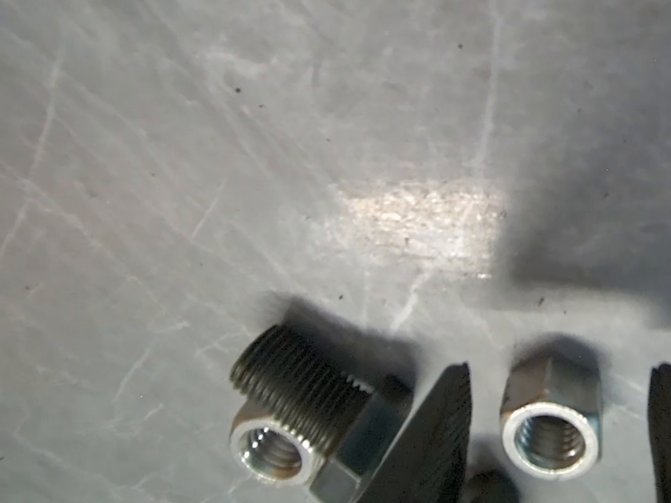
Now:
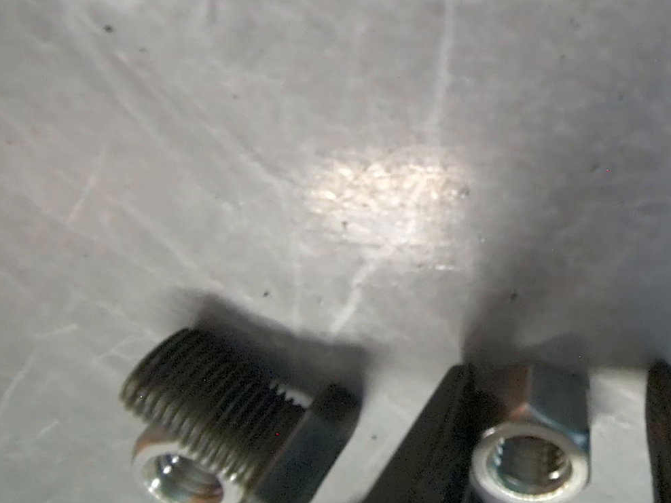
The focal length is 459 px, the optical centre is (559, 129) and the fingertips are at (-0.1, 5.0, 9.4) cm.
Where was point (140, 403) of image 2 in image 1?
[245, 383]
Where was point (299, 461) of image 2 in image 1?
[369, 434]
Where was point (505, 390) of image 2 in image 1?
[529, 379]
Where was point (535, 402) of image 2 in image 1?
[553, 390]
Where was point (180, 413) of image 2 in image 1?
[276, 393]
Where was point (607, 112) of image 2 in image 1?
[614, 152]
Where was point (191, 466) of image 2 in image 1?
[274, 441]
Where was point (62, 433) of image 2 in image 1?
[165, 415]
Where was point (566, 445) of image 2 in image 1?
[581, 426]
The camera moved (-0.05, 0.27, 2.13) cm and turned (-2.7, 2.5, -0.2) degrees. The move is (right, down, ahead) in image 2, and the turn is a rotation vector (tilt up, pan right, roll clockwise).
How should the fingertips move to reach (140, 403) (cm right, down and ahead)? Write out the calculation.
In image 1: (245, 383)
Lens distortion: small
Without the rotation = (245, 383) rotated by (2.7, -2.5, 0.2) degrees = (222, 362)
Disparity in x = 222 − 140 = 82 px
Pixels from centre = 222 − 559 = -337 px
Depth = (focal length × move right − pixels from centre × move ahead) ÷ disparity = (459 × (-0.05) − (-337) × 2.13) ÷ 82 = (-22.95 − (-717.81)) ÷ 82 = 694.86 ÷ 82 = 8.5 cm
Right of the camera ≈ -7.8 cm
Down from the camera ≈ 4.8 cm
Offset = (right, down, depth) − fingertips = (-7.8, 4.8, 8.5) − (-0.1, 5.0, 9.4) = (-7.7, -0.2, -0.9) cm
Would closing now pinch that exact spot? no
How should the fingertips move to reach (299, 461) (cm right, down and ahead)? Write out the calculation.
In image 1: (369, 434)
Lens distortion: small
Without the rotation = (369, 434) rotated by (2.7, -2.5, 0.2) degrees = (350, 408)
Disparity in y = 408 − 461 = -53 px
Pixels from centre = 408 − 129 = 279 px
Depth = (focal length × move down − pixels from centre × move ahead) ÷ disparity = (459 × 0.27 − 279 × 2.13) ÷ (-53) = (123.93 − 594.27) ÷ (-53) = -470.34 ÷ (-53) = 8.9 cm
Right of the camera ≈ -5.0 cm
Down from the camera ≈ 6.0 cm
Offset = (right, down, depth) − fingertips = (-5.0, 6.0, 8.9) − (-0.1, 5.0, 9.4) = (-4.9, 1.0, -0.5) cm
Would closing now pinch that exact spot? maybe
